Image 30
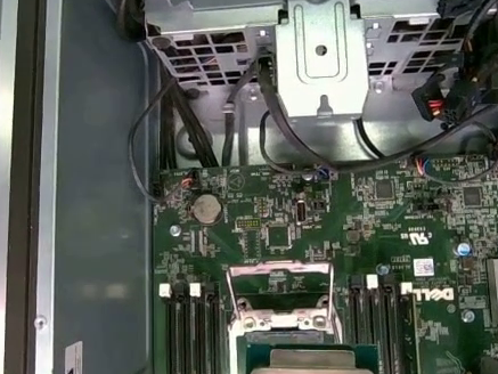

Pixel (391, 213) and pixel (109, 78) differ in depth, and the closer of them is pixel (109, 78).
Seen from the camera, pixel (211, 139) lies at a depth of 13 inches.
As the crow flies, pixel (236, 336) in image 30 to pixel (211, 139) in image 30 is 6 inches.
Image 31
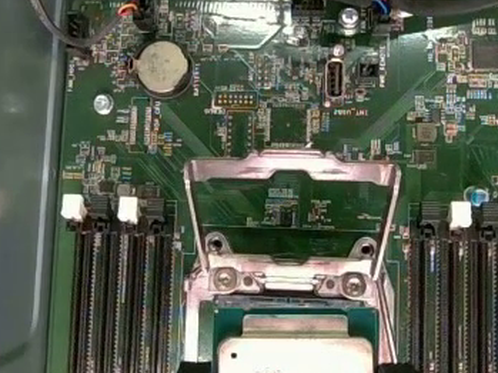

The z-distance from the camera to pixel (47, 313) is 9 inches.
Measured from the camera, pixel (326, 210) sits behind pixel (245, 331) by 2 inches.
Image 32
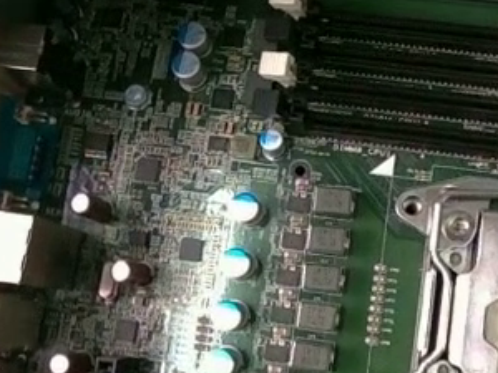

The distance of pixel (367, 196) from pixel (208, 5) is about 3 inches.
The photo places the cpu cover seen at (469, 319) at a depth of 6 inches.
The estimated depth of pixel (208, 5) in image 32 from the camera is 8 inches.
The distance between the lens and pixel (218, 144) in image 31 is 8 inches.
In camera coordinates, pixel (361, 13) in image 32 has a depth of 7 inches.
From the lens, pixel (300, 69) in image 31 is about 8 inches away.
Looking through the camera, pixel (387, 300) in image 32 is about 7 inches away.
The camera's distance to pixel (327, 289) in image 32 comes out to 7 inches.
